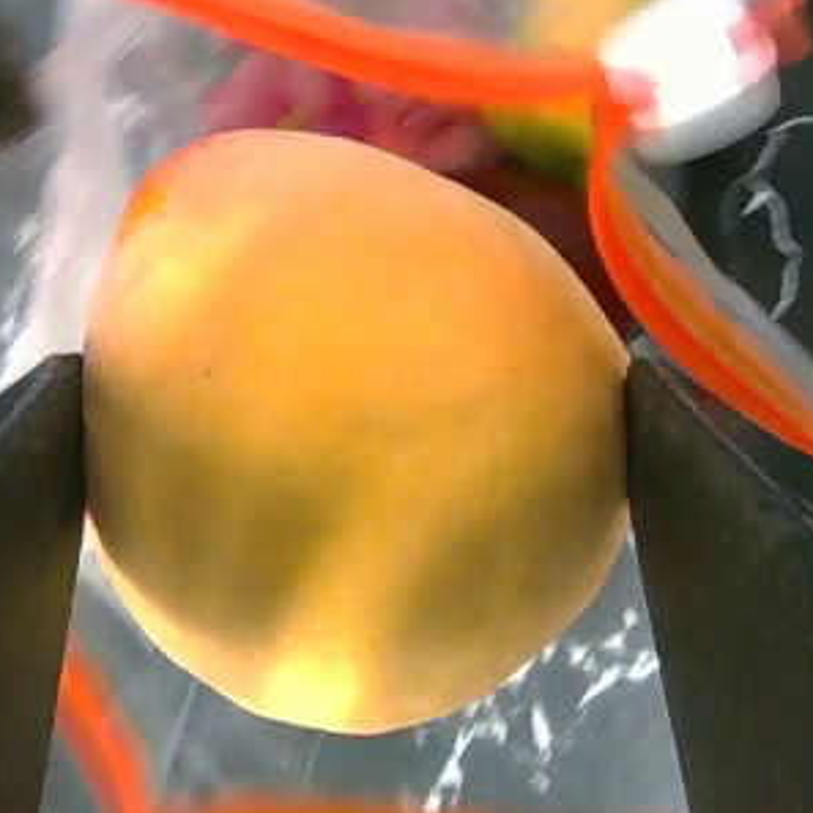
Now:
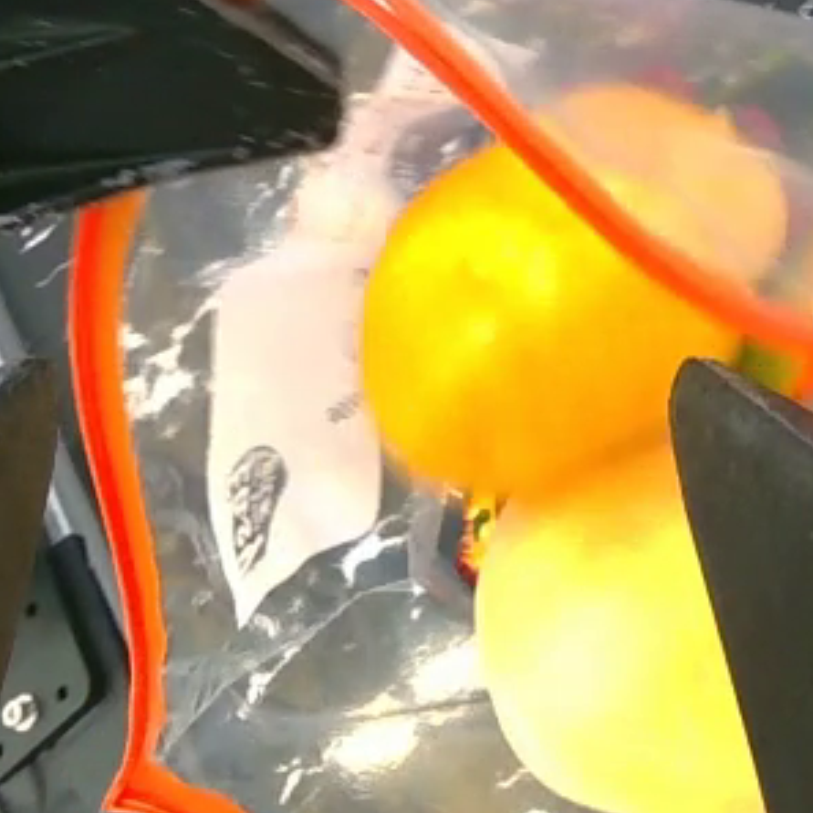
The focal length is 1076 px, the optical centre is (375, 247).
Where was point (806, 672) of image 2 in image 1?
on the gripper
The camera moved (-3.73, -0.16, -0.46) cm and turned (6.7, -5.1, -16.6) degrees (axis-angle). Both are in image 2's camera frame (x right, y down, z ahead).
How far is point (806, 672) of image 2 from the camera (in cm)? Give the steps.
Same point in image 1: it moves with the camera, so can't triangulate
Depth by eye ≈ 10.5 cm
